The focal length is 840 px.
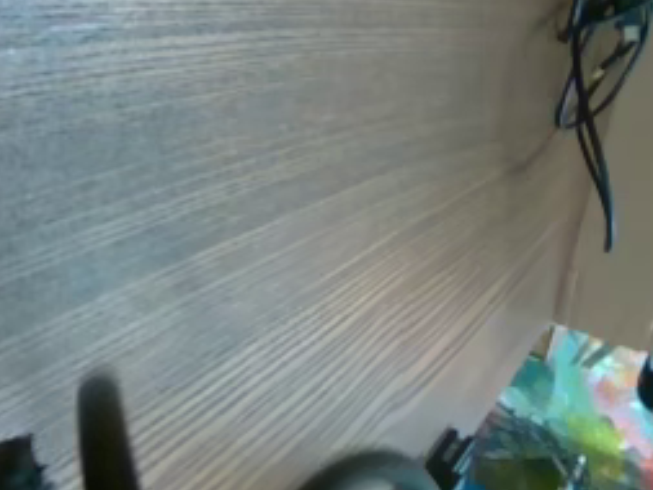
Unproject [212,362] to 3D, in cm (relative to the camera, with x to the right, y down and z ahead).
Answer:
(-3.6, 3.7, 27.5)

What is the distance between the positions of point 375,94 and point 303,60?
2.45 inches

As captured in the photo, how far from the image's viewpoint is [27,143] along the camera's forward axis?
0.577 feet

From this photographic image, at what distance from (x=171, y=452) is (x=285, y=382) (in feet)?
0.236

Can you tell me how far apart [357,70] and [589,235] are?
2.249 feet

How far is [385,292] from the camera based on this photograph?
1.322 ft

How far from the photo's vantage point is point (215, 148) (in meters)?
0.236

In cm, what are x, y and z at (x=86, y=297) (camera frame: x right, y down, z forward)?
(-5.7, 1.2, 20.9)

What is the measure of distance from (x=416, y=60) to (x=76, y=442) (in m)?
0.204

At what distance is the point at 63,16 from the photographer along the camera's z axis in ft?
0.566

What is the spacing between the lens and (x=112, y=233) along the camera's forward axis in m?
0.210

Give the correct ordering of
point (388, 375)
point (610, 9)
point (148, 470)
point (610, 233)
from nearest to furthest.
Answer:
point (148, 470)
point (388, 375)
point (610, 9)
point (610, 233)

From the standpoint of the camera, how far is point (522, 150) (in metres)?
0.565

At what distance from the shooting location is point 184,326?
0.831 feet

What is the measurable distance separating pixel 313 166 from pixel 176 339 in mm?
79

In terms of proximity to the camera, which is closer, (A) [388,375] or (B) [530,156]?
(A) [388,375]

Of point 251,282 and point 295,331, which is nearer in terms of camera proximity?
point 251,282

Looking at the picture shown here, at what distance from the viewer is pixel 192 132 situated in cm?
22.5

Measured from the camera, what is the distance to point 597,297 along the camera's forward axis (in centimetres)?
94.0

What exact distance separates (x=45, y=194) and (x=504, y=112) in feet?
1.171

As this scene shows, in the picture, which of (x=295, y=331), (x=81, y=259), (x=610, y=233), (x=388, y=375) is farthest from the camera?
(x=610, y=233)

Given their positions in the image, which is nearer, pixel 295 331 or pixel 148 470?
pixel 148 470

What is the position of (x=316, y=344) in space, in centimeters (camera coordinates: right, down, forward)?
(-0.4, 4.0, 34.7)
